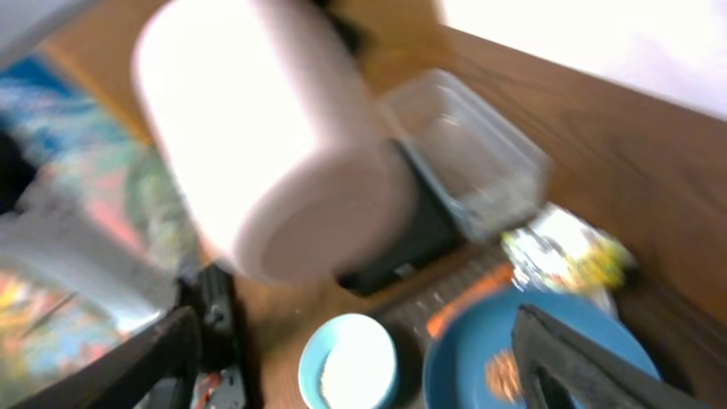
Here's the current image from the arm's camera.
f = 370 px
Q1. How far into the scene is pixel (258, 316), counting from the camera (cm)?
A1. 58.6 cm

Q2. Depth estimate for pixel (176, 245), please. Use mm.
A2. 1060 mm

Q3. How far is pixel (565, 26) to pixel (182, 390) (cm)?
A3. 76.6 cm

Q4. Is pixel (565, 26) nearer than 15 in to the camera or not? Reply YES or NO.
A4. NO

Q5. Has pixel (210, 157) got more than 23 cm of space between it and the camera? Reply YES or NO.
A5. NO

